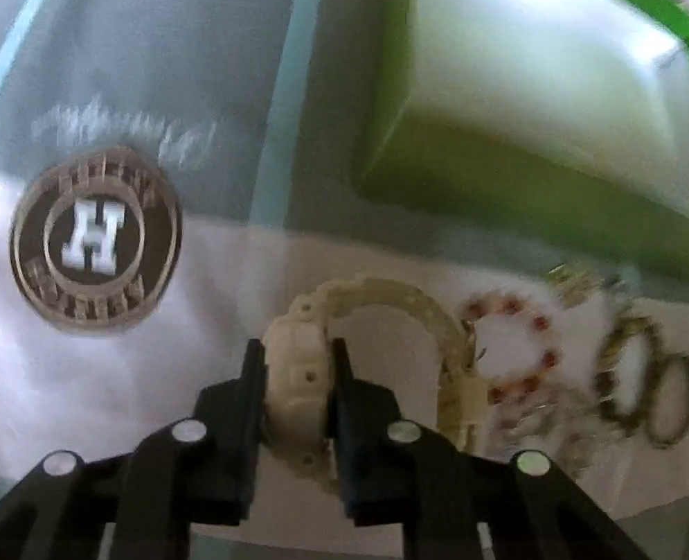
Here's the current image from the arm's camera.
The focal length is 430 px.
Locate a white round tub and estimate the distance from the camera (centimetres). I don't see a white round tub.
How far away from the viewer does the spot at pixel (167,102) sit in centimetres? 17.6 centimetres.
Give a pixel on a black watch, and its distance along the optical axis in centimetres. The camera can't see the black watch from here.
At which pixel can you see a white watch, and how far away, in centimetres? (387,297), 13.0 centimetres
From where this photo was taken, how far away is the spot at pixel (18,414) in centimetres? 13.3 centimetres.
